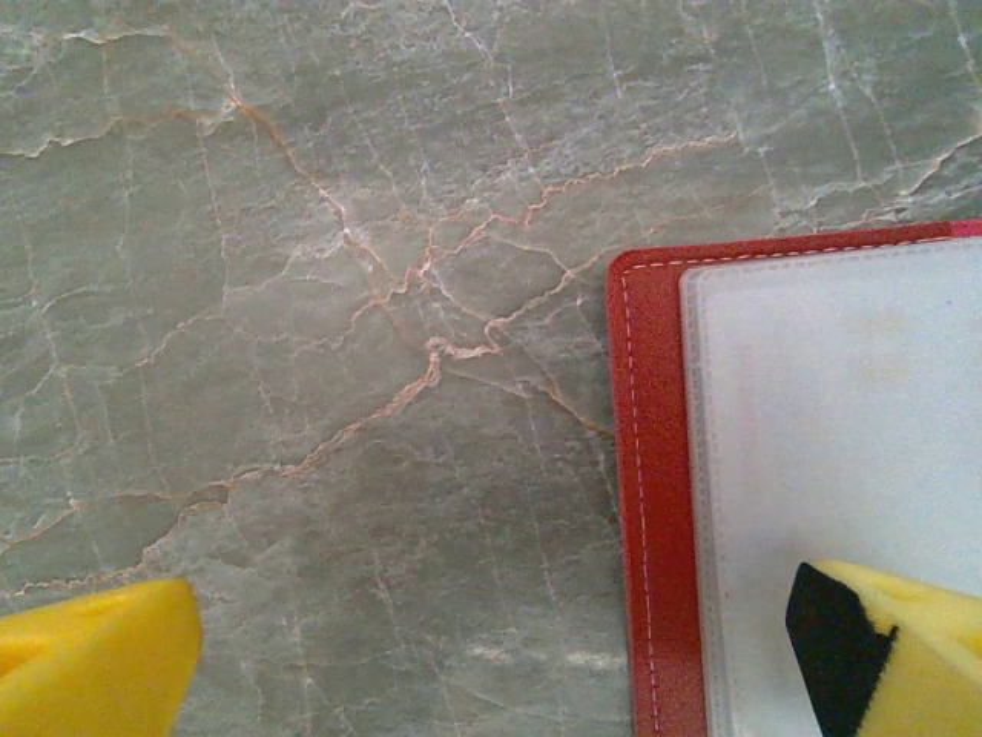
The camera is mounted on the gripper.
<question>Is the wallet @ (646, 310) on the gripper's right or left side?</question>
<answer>Right</answer>
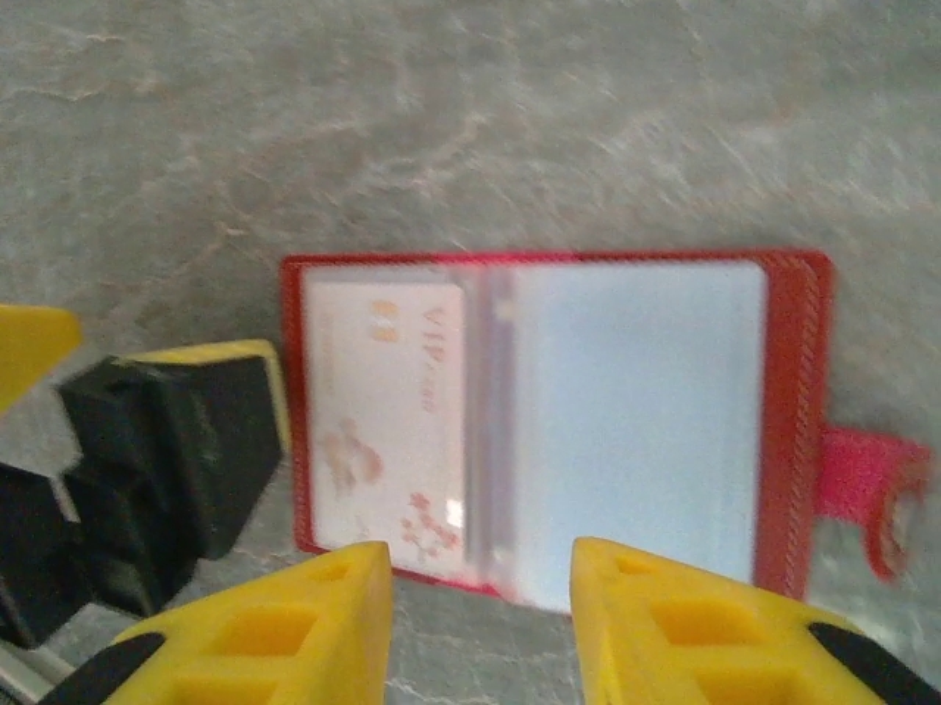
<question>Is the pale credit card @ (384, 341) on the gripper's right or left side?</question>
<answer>Left</answer>
